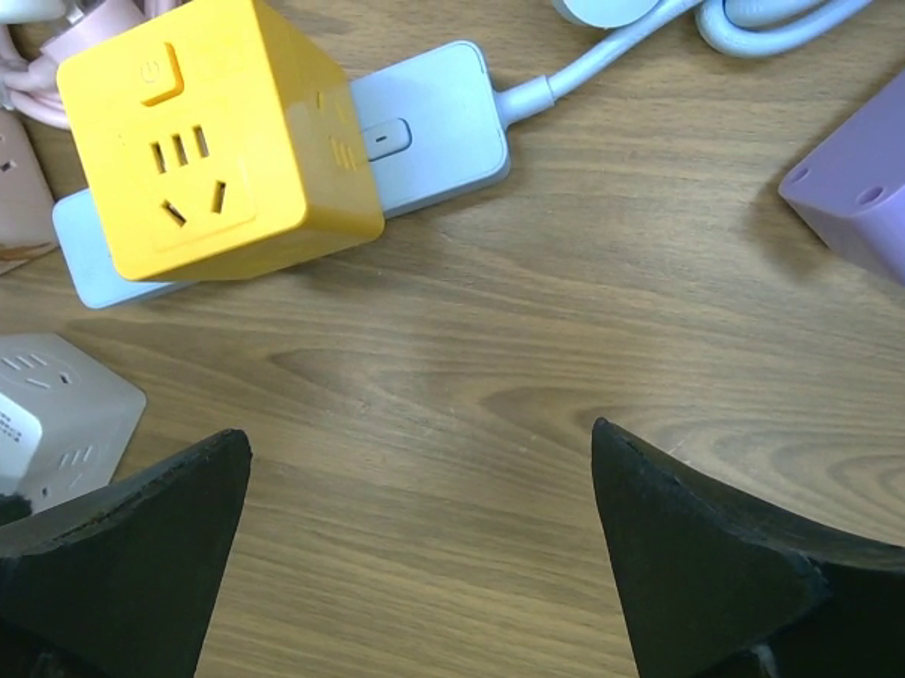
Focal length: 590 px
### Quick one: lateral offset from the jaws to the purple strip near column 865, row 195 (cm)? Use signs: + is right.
11.6

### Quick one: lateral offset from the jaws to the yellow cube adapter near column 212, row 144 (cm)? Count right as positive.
-4.9

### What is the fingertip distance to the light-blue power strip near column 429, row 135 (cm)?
10.0

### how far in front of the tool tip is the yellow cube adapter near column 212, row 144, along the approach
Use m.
0.051

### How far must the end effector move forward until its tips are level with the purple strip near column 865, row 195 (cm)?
5.0

